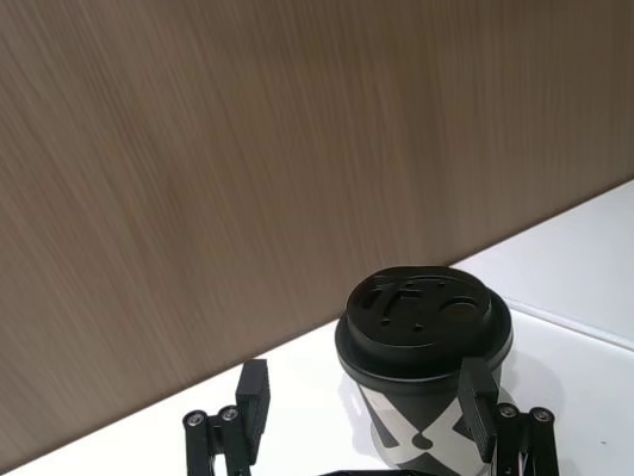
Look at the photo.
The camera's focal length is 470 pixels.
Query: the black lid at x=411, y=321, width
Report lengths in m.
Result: 0.081 m.
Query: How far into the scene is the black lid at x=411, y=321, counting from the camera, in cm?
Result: 21.4 cm.
